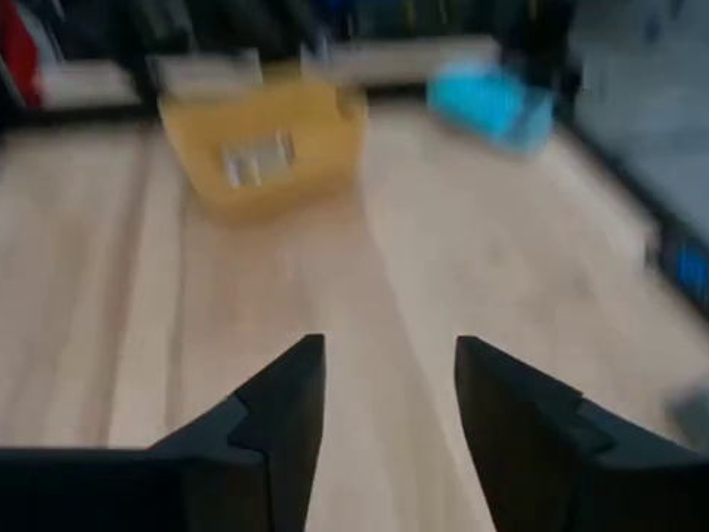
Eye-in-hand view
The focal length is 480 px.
(1) In this picture, how far from the camera is the spot at pixel (x=510, y=491)? Round it.
Solution: 0.08 m
(2) Which sits in front relative to the camera, the yellow bin at pixel (x=260, y=186) or the spot at pixel (x=160, y=393)?
Solution: the spot at pixel (x=160, y=393)
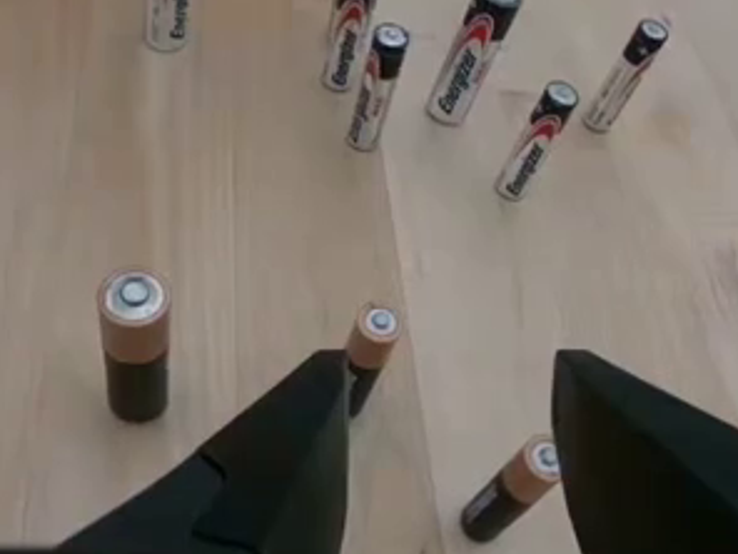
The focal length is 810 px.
(3) In this picture, how far from the camera is the copper-topped battery at pixel (x=514, y=490)? Round it.
Solution: 0.17 m
(4) Which sits in front relative to the camera, the spot at pixel (x=248, y=298) or the spot at pixel (x=135, y=285)?
Solution: the spot at pixel (x=135, y=285)
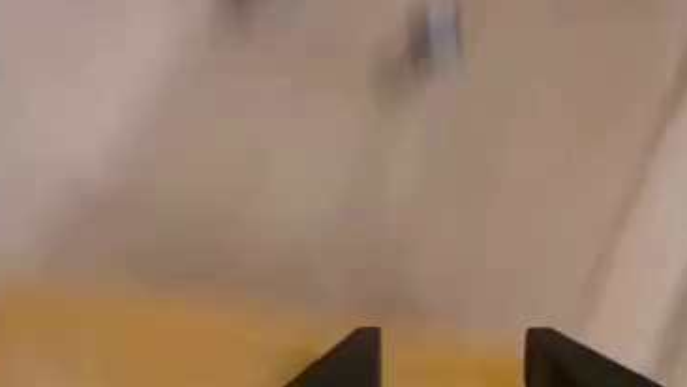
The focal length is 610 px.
(5) In this picture, how far from the camera is the spot at pixel (x=524, y=297)? Round it.
Solution: 0.24 m
(6) Which sits in front relative to the camera, the spot at pixel (x=528, y=74) or the spot at pixel (x=32, y=64)?
Solution: the spot at pixel (x=32, y=64)
